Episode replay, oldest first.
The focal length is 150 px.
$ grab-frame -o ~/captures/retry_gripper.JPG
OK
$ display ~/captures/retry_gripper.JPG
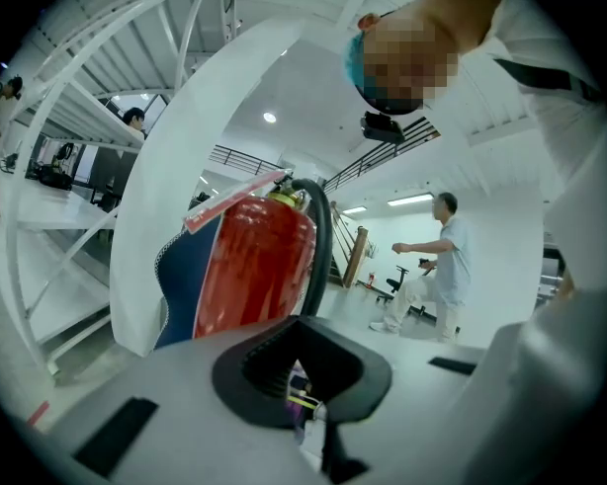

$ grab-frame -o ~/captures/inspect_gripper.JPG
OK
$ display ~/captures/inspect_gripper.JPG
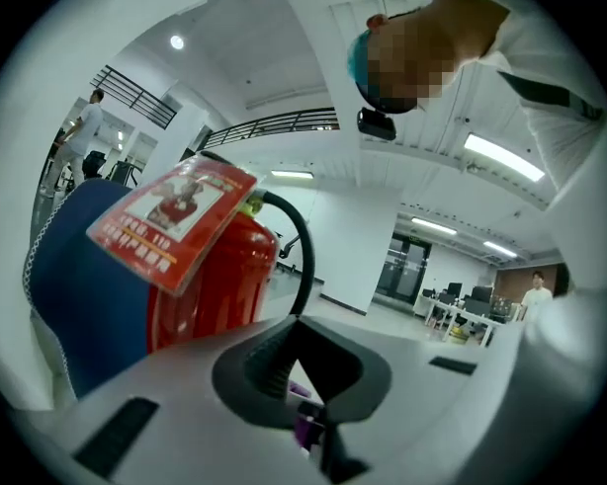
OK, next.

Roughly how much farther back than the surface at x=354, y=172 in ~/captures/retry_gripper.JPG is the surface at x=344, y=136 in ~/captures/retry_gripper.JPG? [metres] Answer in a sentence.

The distance from the camera to the surface at x=344, y=136 in ~/captures/retry_gripper.JPG exceeds that to the surface at x=354, y=172 in ~/captures/retry_gripper.JPG by 0.81m.

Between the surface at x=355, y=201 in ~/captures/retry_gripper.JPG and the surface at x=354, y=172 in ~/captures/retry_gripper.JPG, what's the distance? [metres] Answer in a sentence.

The 3D distance between the surface at x=355, y=201 in ~/captures/retry_gripper.JPG and the surface at x=354, y=172 in ~/captures/retry_gripper.JPG comes to 0.90m.

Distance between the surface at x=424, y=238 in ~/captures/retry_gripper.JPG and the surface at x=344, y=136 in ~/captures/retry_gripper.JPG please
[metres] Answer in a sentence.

From the surface at x=424, y=238 in ~/captures/retry_gripper.JPG to the surface at x=344, y=136 in ~/captures/retry_gripper.JPG it is 4.74m.

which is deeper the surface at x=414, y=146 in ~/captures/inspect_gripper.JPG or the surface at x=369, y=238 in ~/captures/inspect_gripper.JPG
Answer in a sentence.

Between the surface at x=414, y=146 in ~/captures/inspect_gripper.JPG and the surface at x=369, y=238 in ~/captures/inspect_gripper.JPG, the more distant from the lens is the surface at x=369, y=238 in ~/captures/inspect_gripper.JPG.

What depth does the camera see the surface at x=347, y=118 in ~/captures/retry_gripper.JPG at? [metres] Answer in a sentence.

The image puts the surface at x=347, y=118 in ~/captures/retry_gripper.JPG at a depth of 4.09m.

